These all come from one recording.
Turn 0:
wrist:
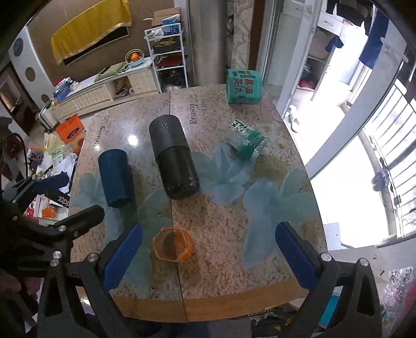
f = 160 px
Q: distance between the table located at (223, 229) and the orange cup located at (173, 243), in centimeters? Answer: 10.3
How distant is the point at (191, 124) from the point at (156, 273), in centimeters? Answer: 37.1
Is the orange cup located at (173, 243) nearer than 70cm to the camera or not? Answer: Yes
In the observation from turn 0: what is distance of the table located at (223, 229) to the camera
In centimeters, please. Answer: 30.0
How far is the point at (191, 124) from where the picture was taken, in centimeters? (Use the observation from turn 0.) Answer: 41.5
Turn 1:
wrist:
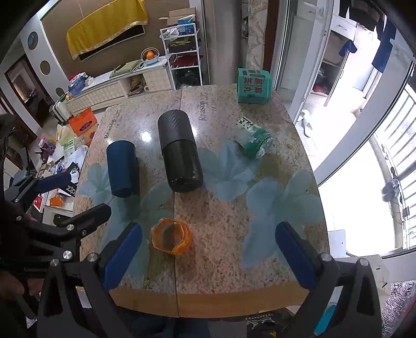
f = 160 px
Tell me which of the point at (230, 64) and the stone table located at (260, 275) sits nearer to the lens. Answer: stone table located at (260, 275)
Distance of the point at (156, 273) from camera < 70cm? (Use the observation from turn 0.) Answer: Yes
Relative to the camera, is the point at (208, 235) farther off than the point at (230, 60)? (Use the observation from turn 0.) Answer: No
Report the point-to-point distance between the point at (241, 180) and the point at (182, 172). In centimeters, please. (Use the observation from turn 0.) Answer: 13.0
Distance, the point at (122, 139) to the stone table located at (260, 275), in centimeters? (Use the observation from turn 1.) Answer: 49.8
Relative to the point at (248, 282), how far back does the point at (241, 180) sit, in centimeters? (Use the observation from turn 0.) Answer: 9.0
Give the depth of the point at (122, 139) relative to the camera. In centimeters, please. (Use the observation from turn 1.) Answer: 42.0
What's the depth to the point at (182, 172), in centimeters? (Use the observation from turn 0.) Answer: 28.4
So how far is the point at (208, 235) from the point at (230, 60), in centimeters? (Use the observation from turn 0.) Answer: 167.8
